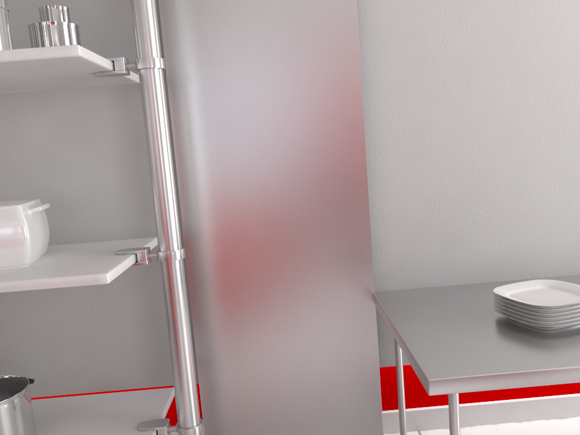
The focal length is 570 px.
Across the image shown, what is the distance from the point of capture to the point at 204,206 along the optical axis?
180 cm

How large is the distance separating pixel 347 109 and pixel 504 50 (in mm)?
552

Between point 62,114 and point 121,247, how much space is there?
50 cm

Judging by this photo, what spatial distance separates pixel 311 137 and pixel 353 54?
0.28 meters

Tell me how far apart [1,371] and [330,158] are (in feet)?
4.32

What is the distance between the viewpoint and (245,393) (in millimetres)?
1881

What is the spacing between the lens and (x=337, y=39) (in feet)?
5.72

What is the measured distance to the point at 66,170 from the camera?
1850mm

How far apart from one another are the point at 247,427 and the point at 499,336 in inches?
36.8

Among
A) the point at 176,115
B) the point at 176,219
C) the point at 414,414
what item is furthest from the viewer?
the point at 414,414

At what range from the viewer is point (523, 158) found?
1.87 metres

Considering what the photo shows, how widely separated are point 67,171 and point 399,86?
1.11 metres

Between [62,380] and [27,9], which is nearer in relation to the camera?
[27,9]

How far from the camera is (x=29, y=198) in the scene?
1861mm

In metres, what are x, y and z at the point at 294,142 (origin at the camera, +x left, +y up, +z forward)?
(-0.01, 0.24, 1.78)

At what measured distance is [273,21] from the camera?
5.69 feet

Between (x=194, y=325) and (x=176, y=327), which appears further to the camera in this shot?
(x=194, y=325)

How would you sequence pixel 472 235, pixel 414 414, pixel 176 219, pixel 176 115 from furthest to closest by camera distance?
pixel 414 414 > pixel 472 235 > pixel 176 115 > pixel 176 219

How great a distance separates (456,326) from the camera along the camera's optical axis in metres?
1.46

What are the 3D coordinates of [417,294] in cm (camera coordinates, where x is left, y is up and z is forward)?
(-41, -24, 179)

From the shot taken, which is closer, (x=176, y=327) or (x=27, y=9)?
(x=176, y=327)

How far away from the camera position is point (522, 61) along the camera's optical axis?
1.83m

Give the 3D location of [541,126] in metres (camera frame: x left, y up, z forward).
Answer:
(-0.83, 0.30, 1.86)
